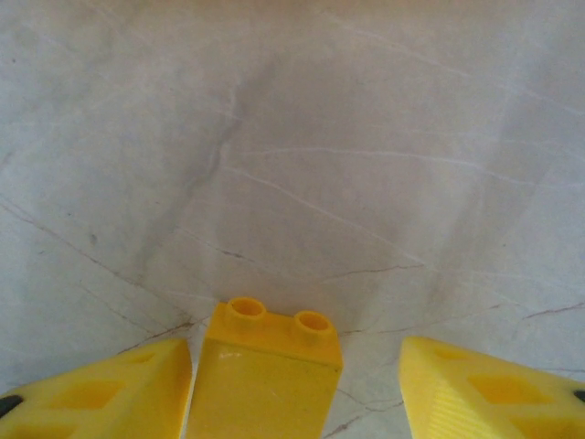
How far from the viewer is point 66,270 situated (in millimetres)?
90

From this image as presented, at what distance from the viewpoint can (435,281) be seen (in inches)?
3.55

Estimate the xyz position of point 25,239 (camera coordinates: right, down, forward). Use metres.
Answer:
(-0.065, 0.005, 0.088)

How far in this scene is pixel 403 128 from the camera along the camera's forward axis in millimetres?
80

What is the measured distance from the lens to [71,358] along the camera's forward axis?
0.097m

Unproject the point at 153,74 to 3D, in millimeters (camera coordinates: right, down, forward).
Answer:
(-29, -32, 77)

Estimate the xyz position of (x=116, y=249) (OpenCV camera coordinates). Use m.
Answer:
(-0.042, 0.007, 0.088)

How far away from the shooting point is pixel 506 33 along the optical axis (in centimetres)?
7.4

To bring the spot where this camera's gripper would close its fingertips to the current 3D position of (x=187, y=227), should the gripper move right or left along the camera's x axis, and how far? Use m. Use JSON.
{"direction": "left", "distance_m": 0.026}

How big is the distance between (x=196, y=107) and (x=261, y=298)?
48 millimetres

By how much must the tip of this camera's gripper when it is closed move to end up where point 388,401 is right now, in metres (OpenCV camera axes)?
(0.027, 0.016, 0.008)

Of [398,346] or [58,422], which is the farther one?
[398,346]

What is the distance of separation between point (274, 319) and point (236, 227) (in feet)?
0.081

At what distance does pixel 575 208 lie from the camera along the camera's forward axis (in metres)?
0.085

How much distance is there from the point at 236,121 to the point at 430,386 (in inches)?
2.77

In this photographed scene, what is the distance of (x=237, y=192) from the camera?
84 millimetres

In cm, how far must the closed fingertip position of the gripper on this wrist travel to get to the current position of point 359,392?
2.4

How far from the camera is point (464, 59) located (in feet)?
0.249

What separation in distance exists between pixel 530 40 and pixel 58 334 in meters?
0.133

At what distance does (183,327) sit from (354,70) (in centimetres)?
7.5

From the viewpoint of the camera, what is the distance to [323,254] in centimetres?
8.8

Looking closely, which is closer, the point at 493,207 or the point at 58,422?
the point at 58,422

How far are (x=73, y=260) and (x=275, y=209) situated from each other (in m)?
0.052
